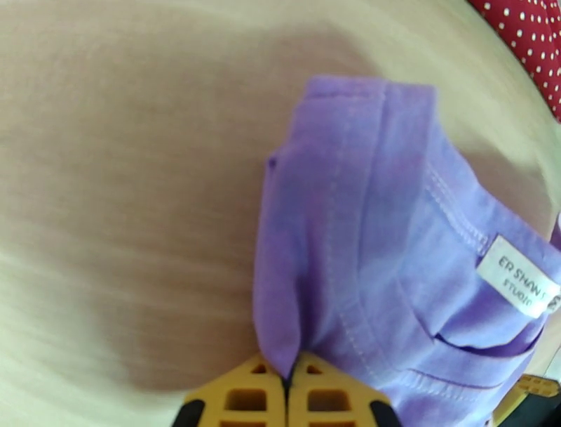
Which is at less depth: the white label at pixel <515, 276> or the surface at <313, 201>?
The surface at <313, 201>.
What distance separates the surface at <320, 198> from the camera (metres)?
0.085 metres.
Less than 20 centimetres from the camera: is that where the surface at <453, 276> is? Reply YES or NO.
YES.
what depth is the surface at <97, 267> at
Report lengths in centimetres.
7.2 centimetres.
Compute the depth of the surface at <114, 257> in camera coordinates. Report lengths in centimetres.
7.3 centimetres.
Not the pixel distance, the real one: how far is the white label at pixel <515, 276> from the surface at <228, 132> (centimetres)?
15.0 centimetres.
